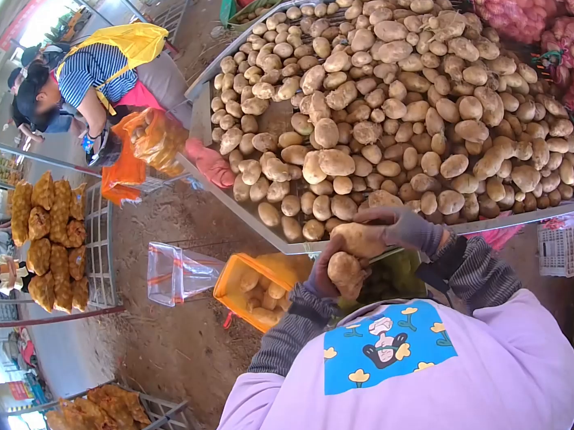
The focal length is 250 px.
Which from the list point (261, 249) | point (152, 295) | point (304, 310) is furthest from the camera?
point (261, 249)

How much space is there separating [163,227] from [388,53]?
6.237ft

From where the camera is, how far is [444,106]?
462mm

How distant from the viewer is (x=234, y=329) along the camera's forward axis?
5.129 ft

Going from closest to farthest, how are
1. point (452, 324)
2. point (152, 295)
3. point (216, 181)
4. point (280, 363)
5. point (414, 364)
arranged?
point (414, 364), point (452, 324), point (280, 363), point (216, 181), point (152, 295)

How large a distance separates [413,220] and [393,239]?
0.049m

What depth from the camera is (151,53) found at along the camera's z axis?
83.3 cm

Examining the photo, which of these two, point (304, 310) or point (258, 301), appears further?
point (258, 301)

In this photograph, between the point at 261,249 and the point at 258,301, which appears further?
the point at 261,249

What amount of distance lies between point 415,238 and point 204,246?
1.571 m

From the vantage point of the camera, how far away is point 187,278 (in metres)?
1.082

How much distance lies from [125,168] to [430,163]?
5.035 ft

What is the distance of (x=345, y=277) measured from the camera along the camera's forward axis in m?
0.415

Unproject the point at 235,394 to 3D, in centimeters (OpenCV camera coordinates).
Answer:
(-9.1, 28.4, 31.8)

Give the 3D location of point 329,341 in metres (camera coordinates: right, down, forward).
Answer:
(0.052, 0.170, 0.300)

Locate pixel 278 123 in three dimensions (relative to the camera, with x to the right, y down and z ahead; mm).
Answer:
(-31, -289, 756)

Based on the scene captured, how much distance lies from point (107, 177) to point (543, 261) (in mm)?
3062

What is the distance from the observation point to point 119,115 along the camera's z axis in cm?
223.2

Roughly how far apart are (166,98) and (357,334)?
122.5cm

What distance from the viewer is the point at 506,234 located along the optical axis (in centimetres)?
76.2

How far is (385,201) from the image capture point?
532mm

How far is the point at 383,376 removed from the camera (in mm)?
210
